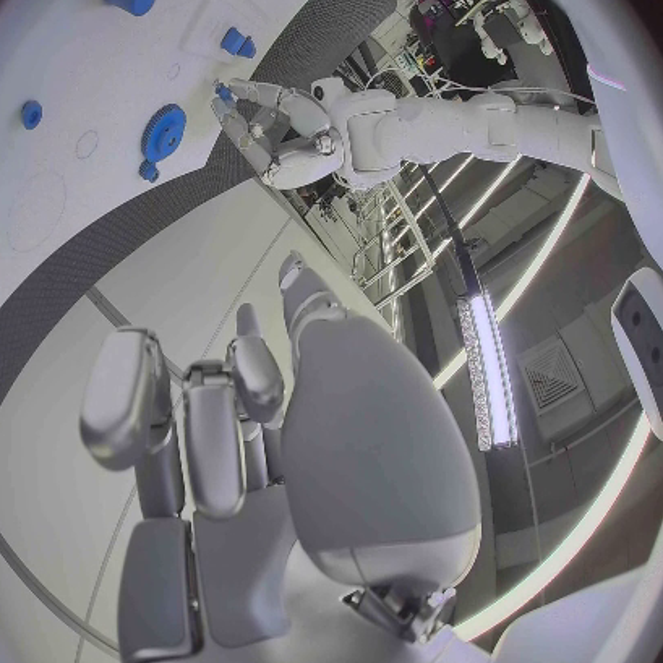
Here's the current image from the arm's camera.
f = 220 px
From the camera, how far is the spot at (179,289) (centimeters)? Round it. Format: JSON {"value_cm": 85}
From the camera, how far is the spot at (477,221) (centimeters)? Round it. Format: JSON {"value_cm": 250}
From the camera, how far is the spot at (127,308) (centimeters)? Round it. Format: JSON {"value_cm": 70}
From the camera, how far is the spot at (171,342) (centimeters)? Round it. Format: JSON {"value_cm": 85}
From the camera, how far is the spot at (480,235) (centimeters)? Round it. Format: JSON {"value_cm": 234}
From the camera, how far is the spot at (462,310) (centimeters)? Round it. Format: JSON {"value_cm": 59}
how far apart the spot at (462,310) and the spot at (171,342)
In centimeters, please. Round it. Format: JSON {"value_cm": 118}
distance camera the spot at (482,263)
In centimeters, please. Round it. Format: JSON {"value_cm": 213}
